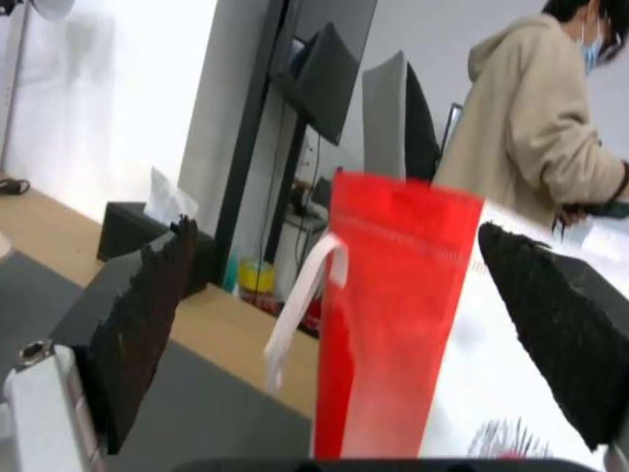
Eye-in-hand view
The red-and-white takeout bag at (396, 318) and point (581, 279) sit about 4.7 inches from each other.
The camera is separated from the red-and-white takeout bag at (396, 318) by 8.0 inches.
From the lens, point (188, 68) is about 33.4 inches away.
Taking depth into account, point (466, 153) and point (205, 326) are 32.3 inches apart.
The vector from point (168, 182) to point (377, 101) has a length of 48.0 inches.
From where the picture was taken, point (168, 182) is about 28.5 inches away.
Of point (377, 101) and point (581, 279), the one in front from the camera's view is point (581, 279).
